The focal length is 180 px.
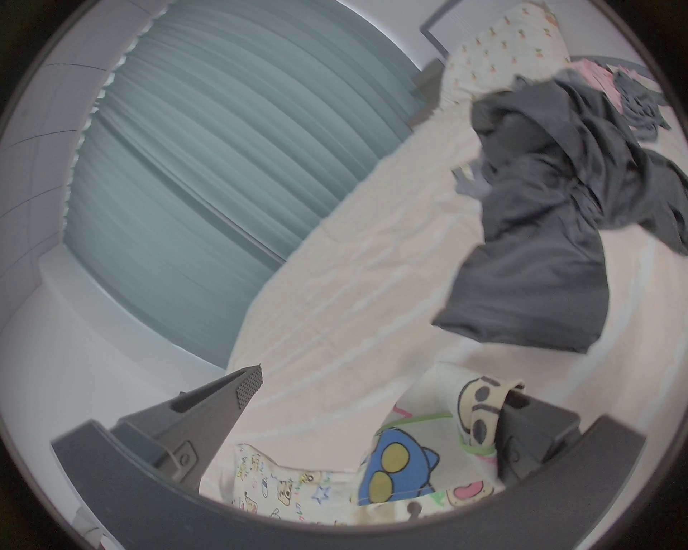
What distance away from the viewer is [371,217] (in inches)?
19.04

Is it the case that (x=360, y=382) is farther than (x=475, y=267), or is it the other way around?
(x=360, y=382)

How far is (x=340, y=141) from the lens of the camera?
1.014 metres

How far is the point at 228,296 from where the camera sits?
4.581 feet

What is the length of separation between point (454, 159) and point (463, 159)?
3.4cm

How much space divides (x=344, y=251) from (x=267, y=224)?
36.22 inches

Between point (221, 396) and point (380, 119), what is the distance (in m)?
1.429

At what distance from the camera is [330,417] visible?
20.0 centimetres

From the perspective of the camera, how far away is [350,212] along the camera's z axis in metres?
0.683

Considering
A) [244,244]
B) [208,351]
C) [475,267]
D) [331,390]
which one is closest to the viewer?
[475,267]

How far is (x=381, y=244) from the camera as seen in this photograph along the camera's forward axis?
360 millimetres

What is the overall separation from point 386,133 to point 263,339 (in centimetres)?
135.3

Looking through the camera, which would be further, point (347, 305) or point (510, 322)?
point (347, 305)

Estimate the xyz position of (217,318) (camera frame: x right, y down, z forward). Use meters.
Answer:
(-1.163, 0.397, 1.485)

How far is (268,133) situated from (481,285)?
4.302ft

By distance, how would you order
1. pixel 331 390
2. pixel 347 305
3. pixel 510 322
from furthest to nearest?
pixel 347 305 → pixel 331 390 → pixel 510 322

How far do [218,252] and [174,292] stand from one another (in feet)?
2.177

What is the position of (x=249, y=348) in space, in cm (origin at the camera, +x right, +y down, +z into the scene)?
(-35.8, 28.0, 63.5)

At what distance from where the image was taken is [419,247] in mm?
269

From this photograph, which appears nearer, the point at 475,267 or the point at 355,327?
the point at 475,267

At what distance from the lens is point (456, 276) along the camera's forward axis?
0.514ft

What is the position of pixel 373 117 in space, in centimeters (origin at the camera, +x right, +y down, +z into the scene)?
(19.6, -101.6, 95.9)

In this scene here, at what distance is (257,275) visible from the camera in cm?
134.8
